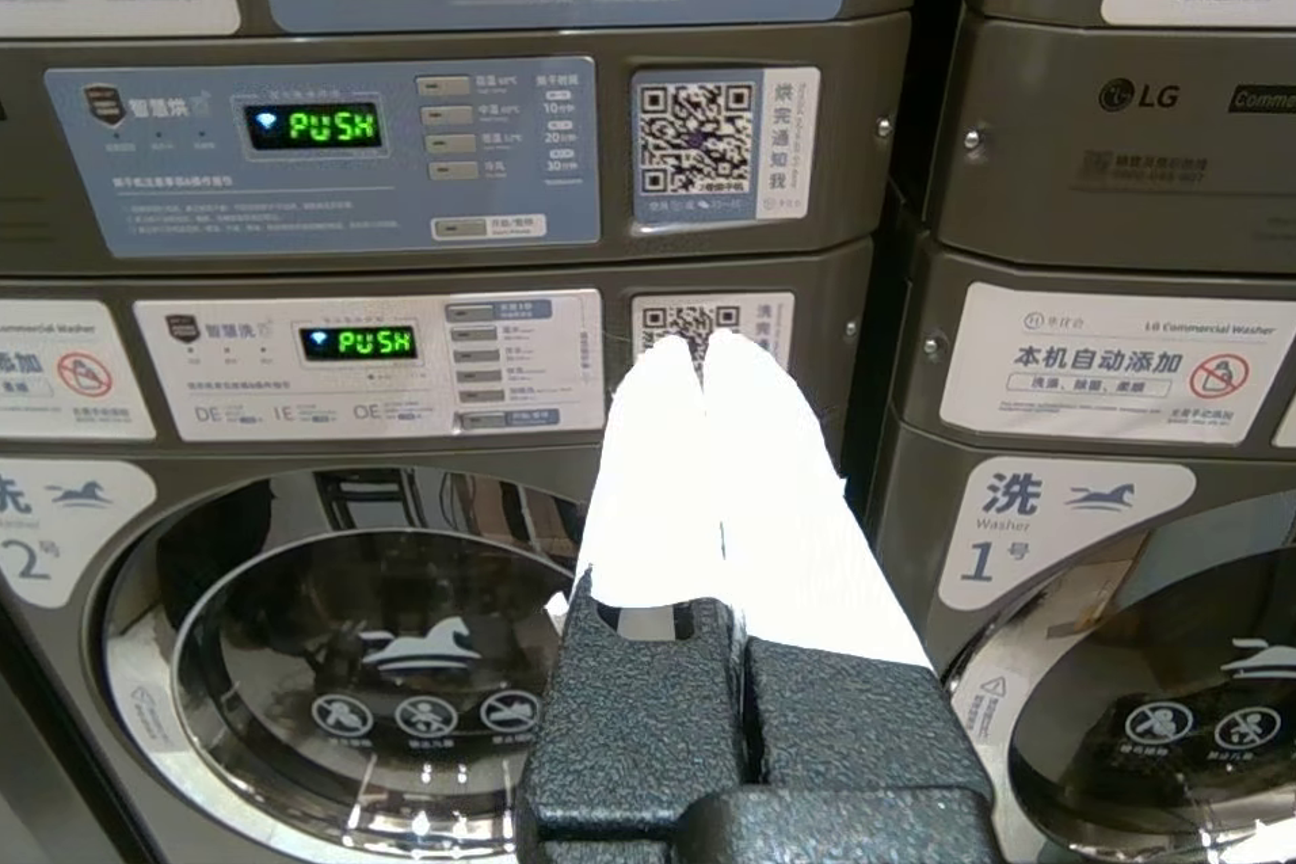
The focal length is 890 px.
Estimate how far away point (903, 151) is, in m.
0.556
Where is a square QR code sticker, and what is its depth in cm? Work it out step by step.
Pixel: (693, 114)
Endpoints: (637, 138), (755, 138)
Apparent size = 755 - 637 = 118 px
Physical size ≈ 6.5 cm
Depth = focal length × physical size / apparent size = 890 × 6.5 / 118 = 49.0 cm
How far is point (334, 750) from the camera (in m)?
0.801
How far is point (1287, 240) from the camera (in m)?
0.484
